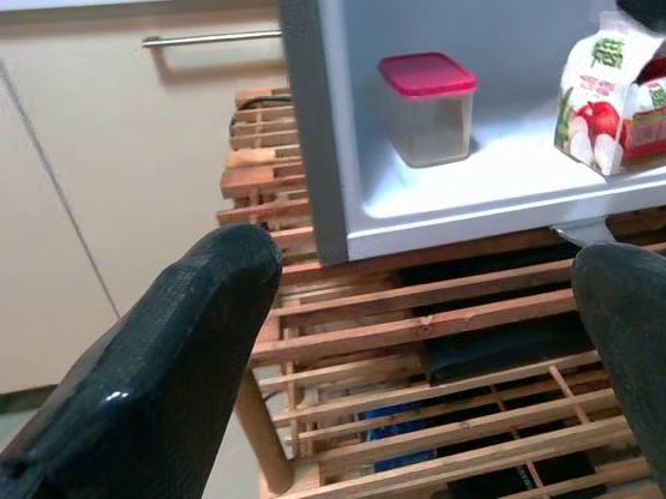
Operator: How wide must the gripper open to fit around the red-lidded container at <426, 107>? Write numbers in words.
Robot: Seven centimetres
